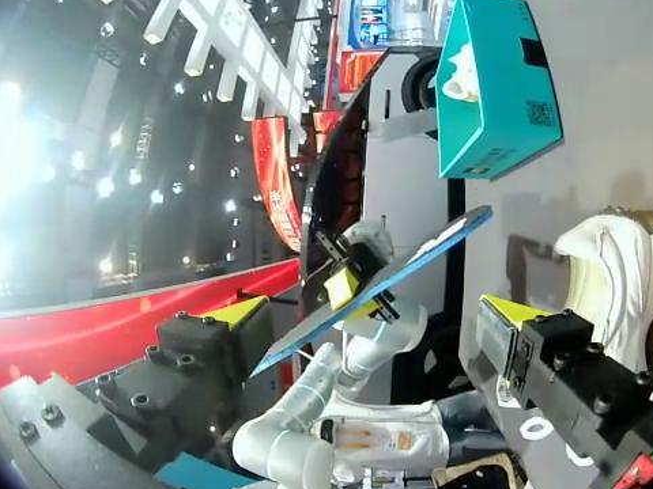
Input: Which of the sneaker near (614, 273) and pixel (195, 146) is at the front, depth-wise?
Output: the sneaker near (614, 273)
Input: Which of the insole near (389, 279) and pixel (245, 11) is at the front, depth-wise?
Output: the insole near (389, 279)
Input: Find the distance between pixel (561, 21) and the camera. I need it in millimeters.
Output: around 217 mm
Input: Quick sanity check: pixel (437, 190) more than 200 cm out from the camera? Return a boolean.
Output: true
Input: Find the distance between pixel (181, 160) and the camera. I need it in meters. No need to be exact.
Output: around 5.45 m
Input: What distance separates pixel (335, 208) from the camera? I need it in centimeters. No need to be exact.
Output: around 284 cm
